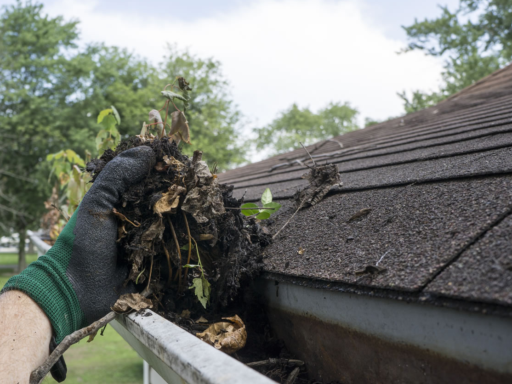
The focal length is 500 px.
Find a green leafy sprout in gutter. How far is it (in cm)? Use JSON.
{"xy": [199, 281], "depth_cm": 41.4}
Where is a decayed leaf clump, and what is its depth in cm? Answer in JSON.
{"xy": [184, 233], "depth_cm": 43.6}
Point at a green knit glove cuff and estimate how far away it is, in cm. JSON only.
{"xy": [54, 285], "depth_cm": 42.2}
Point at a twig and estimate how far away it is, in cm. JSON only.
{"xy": [64, 347], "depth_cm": 39.5}
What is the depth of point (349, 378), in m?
0.333
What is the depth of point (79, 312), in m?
0.432
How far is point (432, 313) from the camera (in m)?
0.267
